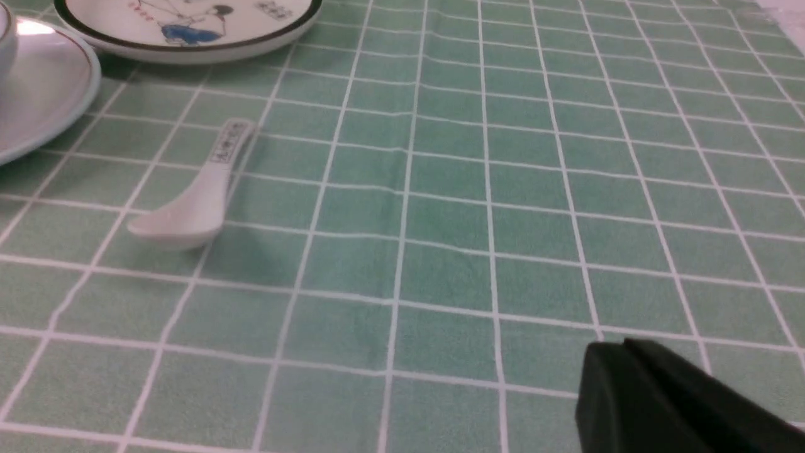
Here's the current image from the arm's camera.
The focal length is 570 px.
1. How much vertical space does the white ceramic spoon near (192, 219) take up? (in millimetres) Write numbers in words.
twenty-eight millimetres
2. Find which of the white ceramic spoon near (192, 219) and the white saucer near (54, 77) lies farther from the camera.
the white saucer
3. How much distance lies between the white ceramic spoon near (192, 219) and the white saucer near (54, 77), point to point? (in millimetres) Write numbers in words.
one hundred sixty-four millimetres
